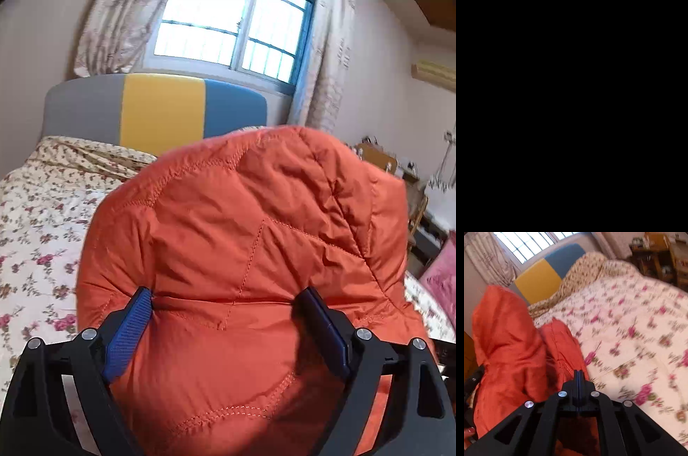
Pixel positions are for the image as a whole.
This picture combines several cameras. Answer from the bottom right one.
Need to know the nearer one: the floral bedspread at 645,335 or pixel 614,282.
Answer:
The floral bedspread at 645,335.
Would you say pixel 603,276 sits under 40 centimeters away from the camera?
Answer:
Nope.
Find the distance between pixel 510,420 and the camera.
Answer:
4.4 centimeters.
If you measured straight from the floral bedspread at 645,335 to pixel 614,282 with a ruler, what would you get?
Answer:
29.1 centimeters.
